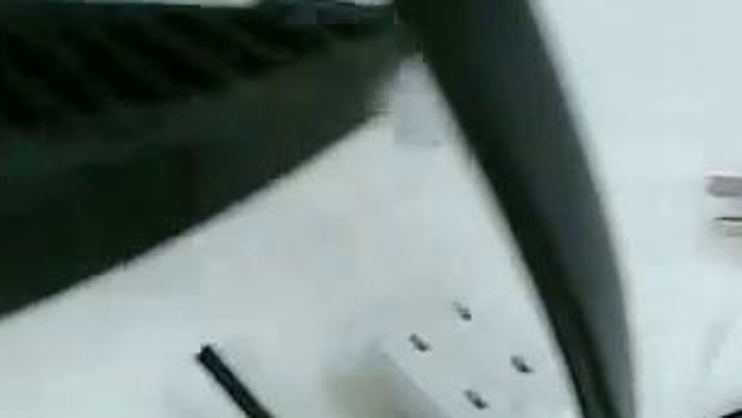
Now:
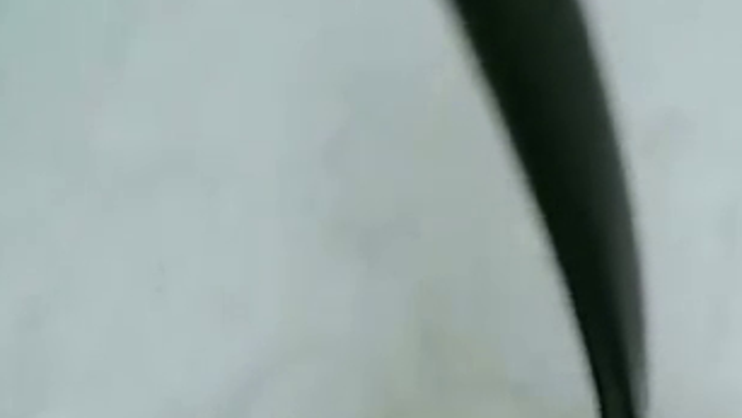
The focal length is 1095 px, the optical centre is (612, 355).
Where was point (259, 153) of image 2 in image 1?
hidden
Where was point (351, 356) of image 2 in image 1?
[363, 164]
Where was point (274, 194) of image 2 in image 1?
hidden
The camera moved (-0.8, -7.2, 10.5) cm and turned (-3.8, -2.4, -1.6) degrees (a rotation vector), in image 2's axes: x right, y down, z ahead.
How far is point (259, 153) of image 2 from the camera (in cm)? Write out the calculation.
Match in image 1: hidden, so can't triangulate
Depth by eye ≈ 20.5 cm
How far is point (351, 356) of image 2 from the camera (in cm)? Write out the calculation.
Match in image 1: (363, 164)
Lens distortion: small
Without the rotation = (363, 164) rotated by (3.8, 2.4, 1.6) degrees = (414, 84)
Disparity in y = 84 - 356 = -272 px
Pixels from centre = 84 - 355 = -271 px
Depth = (focal length * move down - pixels from centre * move ahead) / disparity = (1095 * (-7.2) - (-271) * 10.5) / (-272) = (-7884 - (-2845.5)) / (-272) = -5038.5 / (-272) = 18.5 cm
